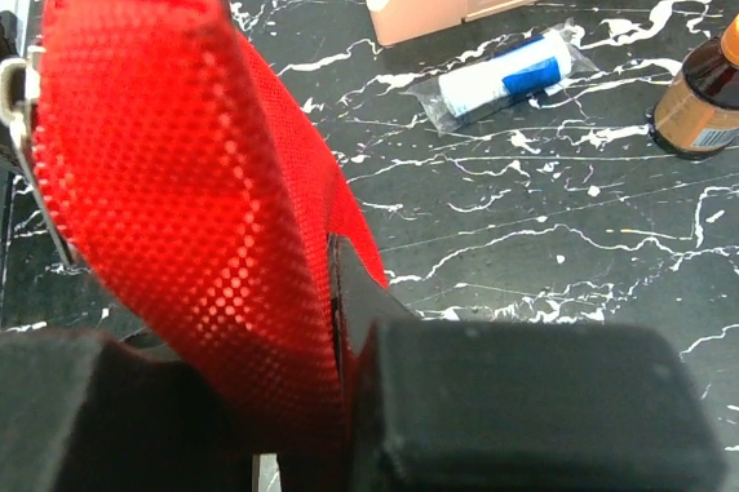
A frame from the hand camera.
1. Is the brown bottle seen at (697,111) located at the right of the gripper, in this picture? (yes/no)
Yes
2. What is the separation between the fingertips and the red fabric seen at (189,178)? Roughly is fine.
10 cm
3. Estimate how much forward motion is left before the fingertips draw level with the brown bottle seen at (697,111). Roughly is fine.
12 cm
